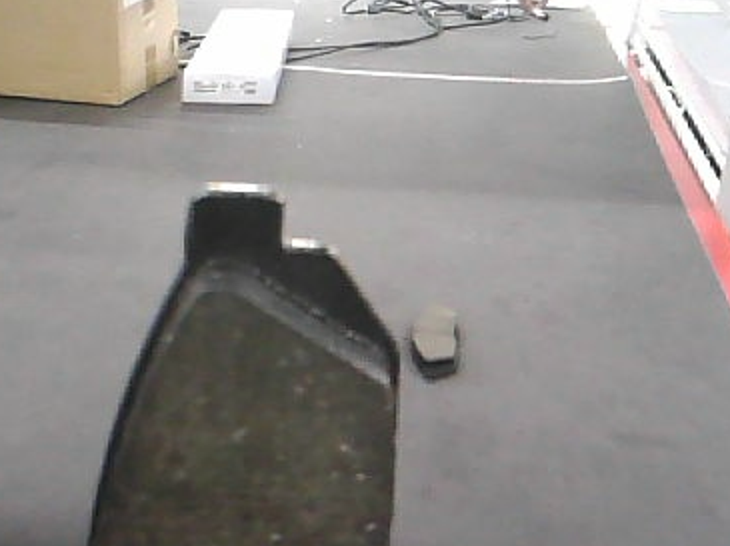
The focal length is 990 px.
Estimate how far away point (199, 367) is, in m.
0.118
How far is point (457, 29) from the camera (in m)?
2.066
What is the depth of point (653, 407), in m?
0.695
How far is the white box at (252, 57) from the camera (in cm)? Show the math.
Actual size ≈ 14.3 cm
Edges: (194, 54), (284, 59)
Size in the image = sqrt((284 - 194)^2 + (59 - 54)^2) = 90 px
Distance = focal length * actual size / size in the image = 990 * 14.3 / 90 = 157.3 cm
